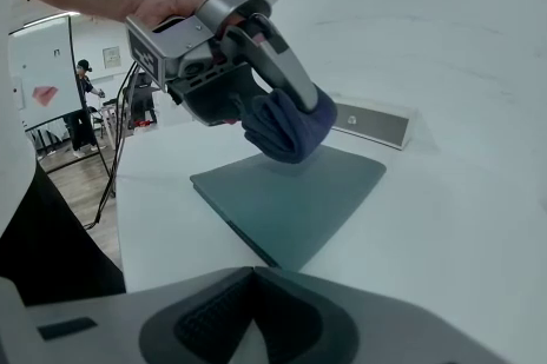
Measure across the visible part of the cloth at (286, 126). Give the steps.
True size ≈ 8.7 cm
Opposite edges: (241, 125), (331, 127)
Size in the image = √((331 − 241)² + (127 − 125)²) = 90 px
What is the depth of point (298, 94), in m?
0.140
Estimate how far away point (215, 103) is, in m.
0.176
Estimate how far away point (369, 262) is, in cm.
11.2
